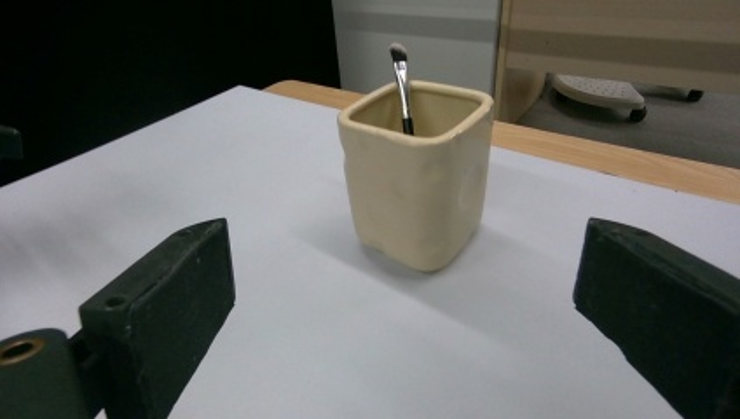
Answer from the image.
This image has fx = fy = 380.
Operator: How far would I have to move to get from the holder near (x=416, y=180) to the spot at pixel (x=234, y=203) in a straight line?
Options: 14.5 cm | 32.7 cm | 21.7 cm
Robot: 21.7 cm
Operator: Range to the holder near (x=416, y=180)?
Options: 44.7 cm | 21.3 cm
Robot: 21.3 cm
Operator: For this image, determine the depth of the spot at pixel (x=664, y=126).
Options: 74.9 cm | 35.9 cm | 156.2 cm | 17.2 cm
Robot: 156.2 cm
